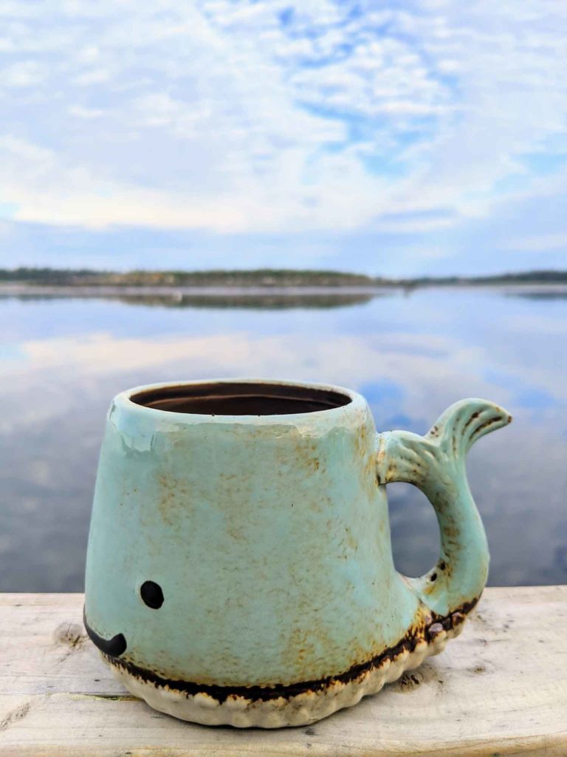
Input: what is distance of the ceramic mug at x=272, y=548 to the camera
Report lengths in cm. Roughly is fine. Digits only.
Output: 33
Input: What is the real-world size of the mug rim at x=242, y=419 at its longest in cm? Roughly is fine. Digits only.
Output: 8
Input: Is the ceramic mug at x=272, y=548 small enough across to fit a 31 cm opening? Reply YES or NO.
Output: YES
